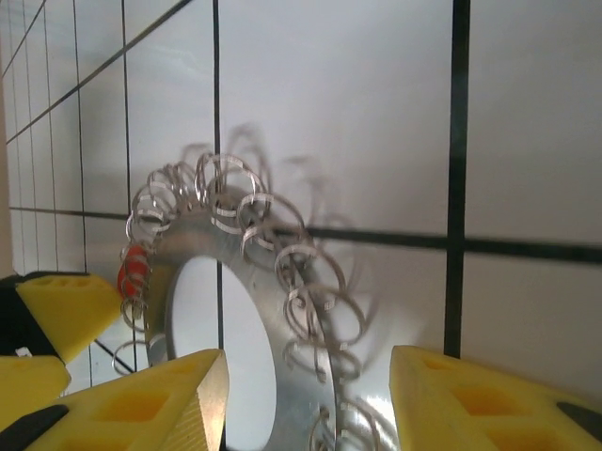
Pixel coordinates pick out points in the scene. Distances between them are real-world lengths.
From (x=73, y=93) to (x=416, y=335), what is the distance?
0.33 metres

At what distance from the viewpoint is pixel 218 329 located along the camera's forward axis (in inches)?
6.31

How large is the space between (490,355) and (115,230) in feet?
0.77

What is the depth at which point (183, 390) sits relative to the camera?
0.227 ft

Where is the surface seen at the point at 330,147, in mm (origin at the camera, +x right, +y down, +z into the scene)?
(9, -24, 111)

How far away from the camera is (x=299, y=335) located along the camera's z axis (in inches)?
4.91

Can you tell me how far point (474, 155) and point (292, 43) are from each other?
0.07 meters

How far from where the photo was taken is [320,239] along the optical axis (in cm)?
11.6

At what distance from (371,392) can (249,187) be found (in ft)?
0.27

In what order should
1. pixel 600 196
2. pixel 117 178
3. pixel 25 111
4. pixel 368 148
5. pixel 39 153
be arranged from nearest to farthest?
pixel 600 196, pixel 368 148, pixel 117 178, pixel 39 153, pixel 25 111

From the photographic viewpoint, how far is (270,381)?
0.450 feet

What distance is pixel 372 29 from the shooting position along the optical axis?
0.10m

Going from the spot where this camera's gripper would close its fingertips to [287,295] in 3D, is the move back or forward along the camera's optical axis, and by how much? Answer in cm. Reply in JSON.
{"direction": "forward", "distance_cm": 3.5}

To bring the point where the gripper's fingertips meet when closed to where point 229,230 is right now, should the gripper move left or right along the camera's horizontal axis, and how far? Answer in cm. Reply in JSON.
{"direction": "left", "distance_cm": 3.0}

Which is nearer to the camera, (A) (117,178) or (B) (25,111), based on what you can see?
(A) (117,178)

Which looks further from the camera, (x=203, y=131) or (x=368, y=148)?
(x=203, y=131)

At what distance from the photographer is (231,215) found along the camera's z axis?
0.14 meters

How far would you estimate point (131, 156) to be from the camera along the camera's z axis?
220 mm

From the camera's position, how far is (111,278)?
25.7 cm

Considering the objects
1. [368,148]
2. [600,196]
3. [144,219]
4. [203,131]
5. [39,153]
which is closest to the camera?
[600,196]

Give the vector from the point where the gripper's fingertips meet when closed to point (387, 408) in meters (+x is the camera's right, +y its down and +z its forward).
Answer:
(0.022, 0.015, 0.008)

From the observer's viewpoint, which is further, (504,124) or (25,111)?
(25,111)

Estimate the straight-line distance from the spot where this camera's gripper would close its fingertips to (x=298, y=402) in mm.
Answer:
42

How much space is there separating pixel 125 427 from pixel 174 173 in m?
0.14

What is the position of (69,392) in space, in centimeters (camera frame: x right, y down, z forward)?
(-22.4, 15.8, 35.6)

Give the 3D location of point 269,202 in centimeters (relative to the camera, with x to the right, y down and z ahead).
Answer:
(-1.1, -1.0, 13.2)

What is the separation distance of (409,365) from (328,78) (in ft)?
0.27
